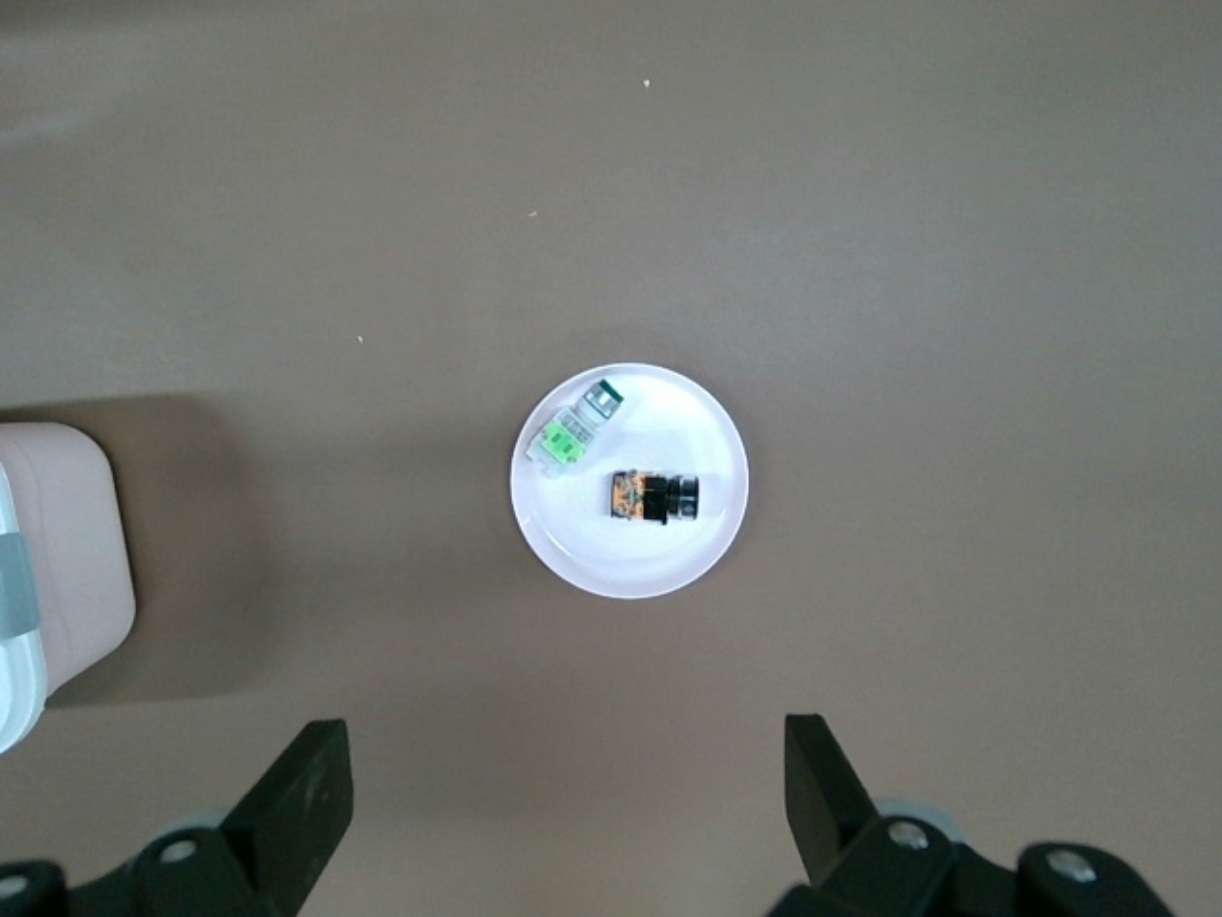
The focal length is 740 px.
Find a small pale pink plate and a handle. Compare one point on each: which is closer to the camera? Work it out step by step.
Small pale pink plate: pixel (631, 558), depth ≈ 59.7 cm
Handle: pixel (16, 587), depth ≈ 46.3 cm
Comparison: 46.3 < 59.7
Closer to the camera: handle
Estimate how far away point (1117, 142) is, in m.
0.548
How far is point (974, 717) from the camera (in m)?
0.607
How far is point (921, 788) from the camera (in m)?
0.616
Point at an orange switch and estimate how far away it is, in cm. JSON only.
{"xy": [657, 495], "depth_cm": 56.8}
